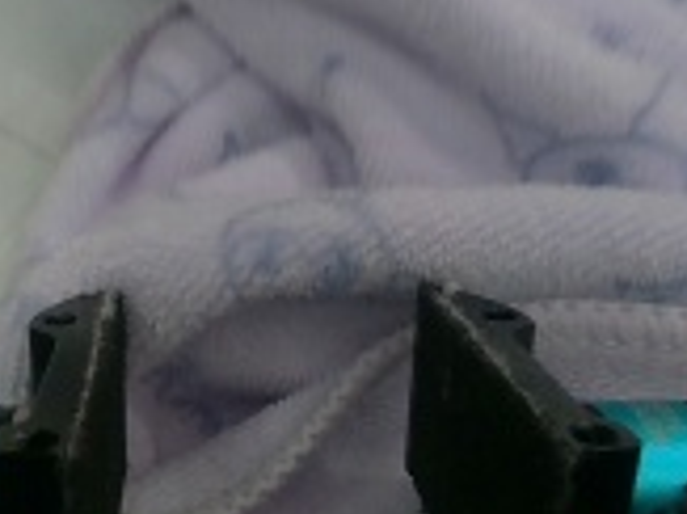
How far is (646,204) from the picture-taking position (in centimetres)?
10.3

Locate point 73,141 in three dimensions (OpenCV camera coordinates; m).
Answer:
(-0.050, -0.022, 0.166)

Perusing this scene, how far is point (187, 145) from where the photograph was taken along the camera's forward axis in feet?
0.51

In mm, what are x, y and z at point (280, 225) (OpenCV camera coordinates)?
(-7, -3, 102)

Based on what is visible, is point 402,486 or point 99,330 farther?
point 402,486

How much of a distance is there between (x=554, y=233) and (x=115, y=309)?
4.7 cm

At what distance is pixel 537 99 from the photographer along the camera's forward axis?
0.391ft

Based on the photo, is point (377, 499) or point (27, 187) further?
point (27, 187)

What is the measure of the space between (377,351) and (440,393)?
0.055ft

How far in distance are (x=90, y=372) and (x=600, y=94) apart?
7.0cm

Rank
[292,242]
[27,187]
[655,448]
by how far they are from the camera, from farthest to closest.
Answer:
[27,187], [292,242], [655,448]

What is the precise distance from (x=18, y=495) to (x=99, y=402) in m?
0.01

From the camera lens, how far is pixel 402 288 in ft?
0.34

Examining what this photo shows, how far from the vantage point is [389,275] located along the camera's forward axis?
0.10 m

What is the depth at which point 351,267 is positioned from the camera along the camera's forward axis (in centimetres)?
10.1

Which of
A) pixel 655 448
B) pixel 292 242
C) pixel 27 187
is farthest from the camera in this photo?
pixel 27 187

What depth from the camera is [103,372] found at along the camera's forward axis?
0.09 m

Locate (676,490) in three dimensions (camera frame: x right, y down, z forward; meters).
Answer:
(0.026, 0.019, 0.078)

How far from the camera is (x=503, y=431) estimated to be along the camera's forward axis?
0.08 m

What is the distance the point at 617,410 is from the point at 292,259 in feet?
0.12

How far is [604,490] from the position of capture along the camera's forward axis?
0.239ft

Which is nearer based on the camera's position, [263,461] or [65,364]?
[65,364]
